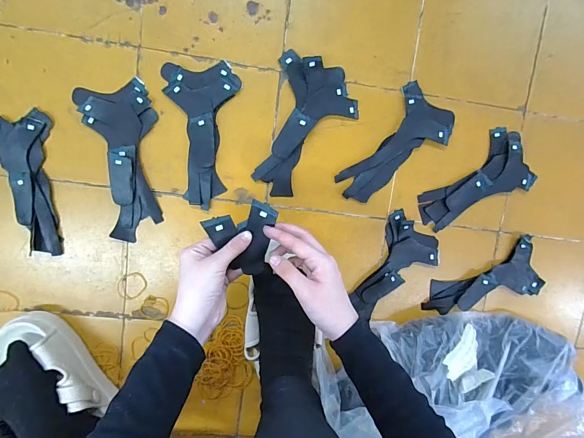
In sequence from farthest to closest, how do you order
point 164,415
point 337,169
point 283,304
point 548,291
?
point 548,291, point 337,169, point 283,304, point 164,415

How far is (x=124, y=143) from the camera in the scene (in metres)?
0.46

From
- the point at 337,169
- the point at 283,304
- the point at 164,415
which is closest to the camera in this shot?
the point at 164,415

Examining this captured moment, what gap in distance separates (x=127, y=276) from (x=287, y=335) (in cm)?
26.5

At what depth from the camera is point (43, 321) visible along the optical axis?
1.548 feet

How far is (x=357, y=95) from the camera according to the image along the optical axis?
0.50m

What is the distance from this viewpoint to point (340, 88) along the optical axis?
19.22 inches

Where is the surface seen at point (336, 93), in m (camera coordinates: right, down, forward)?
(0.067, -0.188, 0.489)

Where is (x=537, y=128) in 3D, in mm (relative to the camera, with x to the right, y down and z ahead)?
(394, -146, 523)

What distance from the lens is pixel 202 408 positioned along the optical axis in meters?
0.54

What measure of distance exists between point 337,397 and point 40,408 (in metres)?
0.41

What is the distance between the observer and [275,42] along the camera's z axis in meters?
0.47

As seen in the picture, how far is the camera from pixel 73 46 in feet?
1.45

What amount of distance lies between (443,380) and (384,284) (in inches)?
6.26

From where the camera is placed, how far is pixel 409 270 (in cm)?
54.0

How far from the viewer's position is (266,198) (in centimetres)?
50.4

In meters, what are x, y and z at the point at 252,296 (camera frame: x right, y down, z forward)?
(-0.058, 0.112, 0.471)

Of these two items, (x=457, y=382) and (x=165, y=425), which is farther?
(x=457, y=382)

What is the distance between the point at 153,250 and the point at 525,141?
61.8cm

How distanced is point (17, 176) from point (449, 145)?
63.7 cm

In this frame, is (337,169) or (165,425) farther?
(337,169)

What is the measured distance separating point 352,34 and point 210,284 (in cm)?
41.3

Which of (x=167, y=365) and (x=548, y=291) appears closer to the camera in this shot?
(x=167, y=365)
